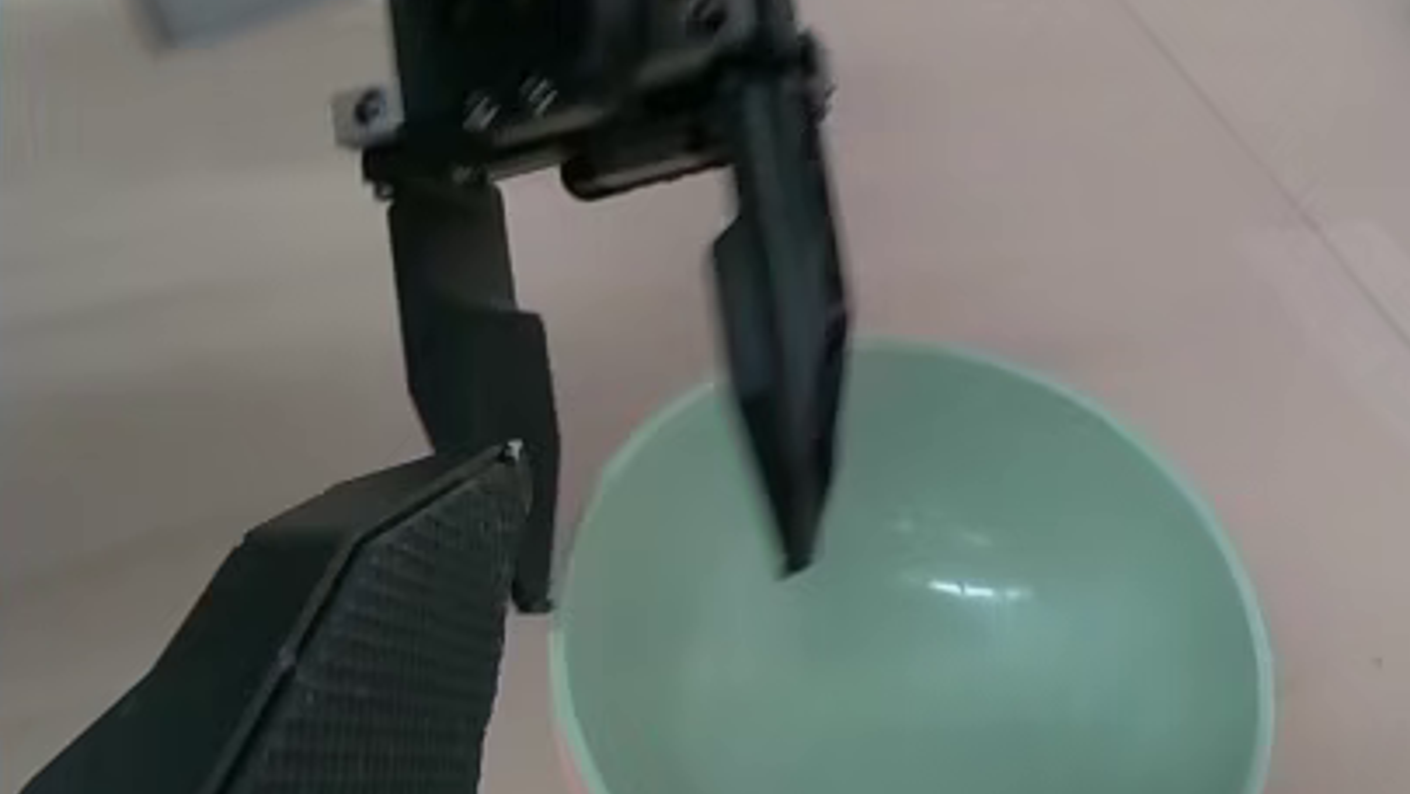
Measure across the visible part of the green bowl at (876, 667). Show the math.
Physical span ≈ 13.1 cm
Opposite edges: (568, 584), (1263, 773)
Span in pixels = √((1263 − 568)² + (773 − 584)²) = 720 px
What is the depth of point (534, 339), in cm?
25.4
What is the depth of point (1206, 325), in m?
0.420
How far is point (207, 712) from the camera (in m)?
0.064
